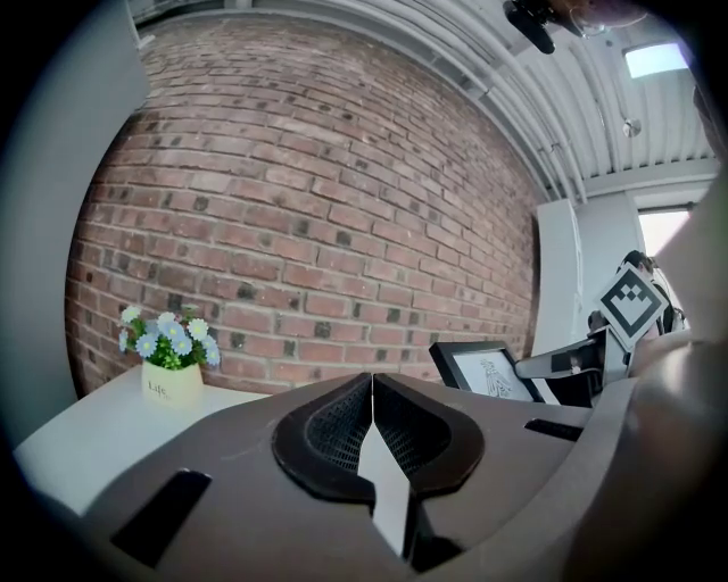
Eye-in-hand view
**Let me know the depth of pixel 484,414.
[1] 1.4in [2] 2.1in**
[2]

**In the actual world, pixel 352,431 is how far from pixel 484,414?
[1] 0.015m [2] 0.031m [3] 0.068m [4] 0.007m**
[3]

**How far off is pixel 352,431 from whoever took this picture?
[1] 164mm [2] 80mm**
[2]

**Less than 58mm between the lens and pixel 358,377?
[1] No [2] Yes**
[1]

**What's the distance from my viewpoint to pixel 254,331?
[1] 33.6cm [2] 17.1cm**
[1]

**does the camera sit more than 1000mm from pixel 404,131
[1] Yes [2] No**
[2]

